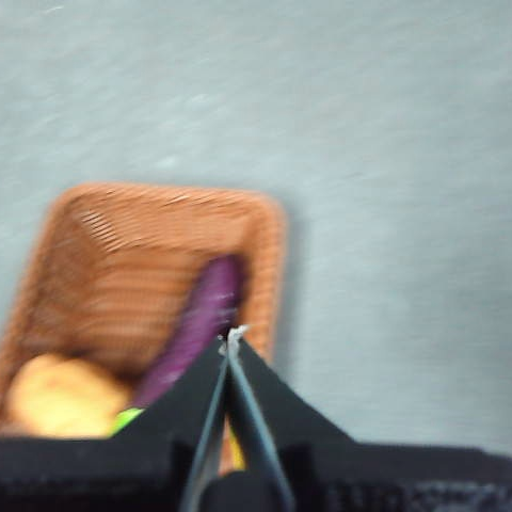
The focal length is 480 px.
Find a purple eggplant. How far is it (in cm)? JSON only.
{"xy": [208, 315], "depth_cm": 35.6}
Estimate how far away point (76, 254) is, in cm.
40.4
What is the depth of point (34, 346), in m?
0.363
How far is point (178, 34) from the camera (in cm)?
56.5
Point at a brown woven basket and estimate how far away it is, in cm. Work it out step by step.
Pixel: (123, 250)
Endpoints: (82, 185), (137, 375)
Span in pixels = sqrt((137 - 82)^2 + (375 - 185)^2) = 198 px
Real span: about 16.4 cm
Depth = focal length * real span / span in pixels = 480 * 16.4 / 198 = 39.8 cm
